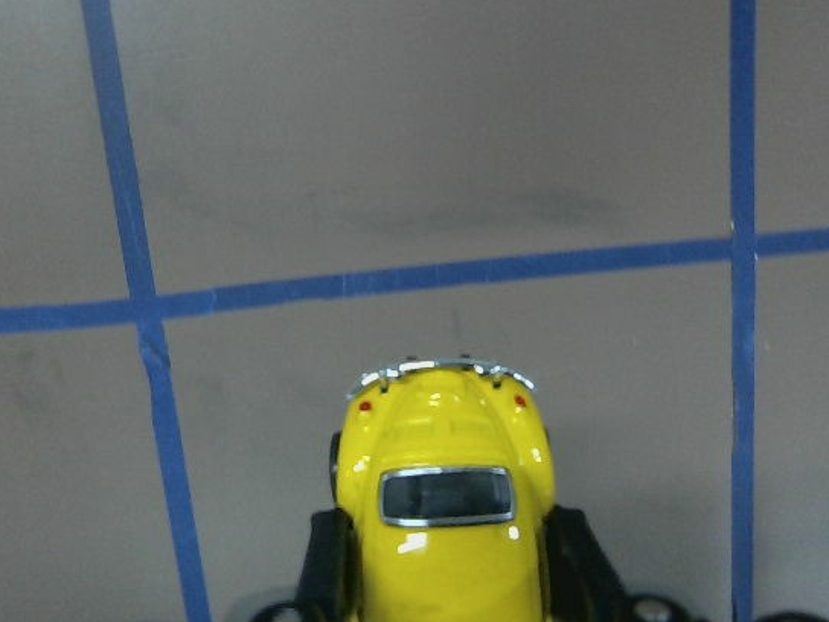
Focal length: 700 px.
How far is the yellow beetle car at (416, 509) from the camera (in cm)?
15.1
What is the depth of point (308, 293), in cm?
27.8
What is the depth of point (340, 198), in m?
0.27
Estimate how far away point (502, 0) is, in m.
0.26
